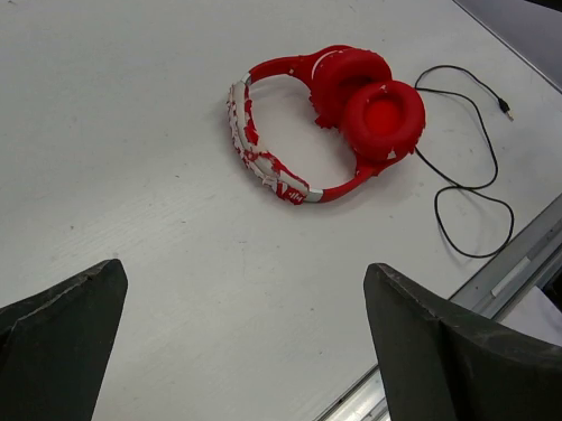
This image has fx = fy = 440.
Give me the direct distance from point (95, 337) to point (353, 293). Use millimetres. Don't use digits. Three hundred nine millimetres.
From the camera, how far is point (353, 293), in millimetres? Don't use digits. Four hundred six millimetres.
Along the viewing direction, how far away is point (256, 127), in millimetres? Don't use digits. Four hundred seventy-five millimetres.
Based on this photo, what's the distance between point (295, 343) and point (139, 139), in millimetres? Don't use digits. Two hundred forty-three millimetres.
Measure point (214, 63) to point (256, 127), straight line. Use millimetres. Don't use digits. Ninety-eight millimetres.
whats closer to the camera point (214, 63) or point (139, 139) Point (139, 139).
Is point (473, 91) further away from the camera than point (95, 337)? Yes.
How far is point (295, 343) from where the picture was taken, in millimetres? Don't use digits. Three hundred sixty-eight millimetres.
